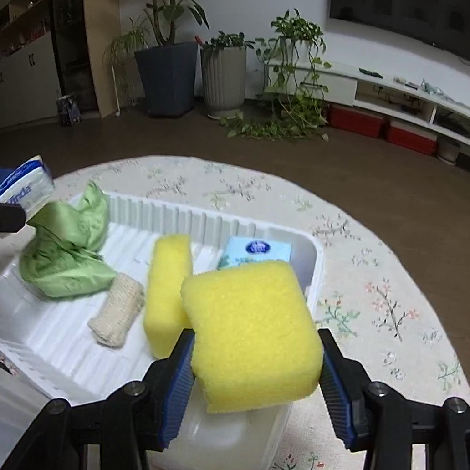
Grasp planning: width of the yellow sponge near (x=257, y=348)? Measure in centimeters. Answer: 4.8 centimeters
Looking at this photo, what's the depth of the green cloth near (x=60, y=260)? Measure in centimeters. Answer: 19.9 centimeters
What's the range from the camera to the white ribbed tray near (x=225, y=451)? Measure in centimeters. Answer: 14.3 centimeters
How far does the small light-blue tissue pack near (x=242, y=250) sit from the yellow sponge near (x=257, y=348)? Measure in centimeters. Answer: 12.5 centimeters
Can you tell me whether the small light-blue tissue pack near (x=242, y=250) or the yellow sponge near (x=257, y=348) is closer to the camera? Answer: The yellow sponge
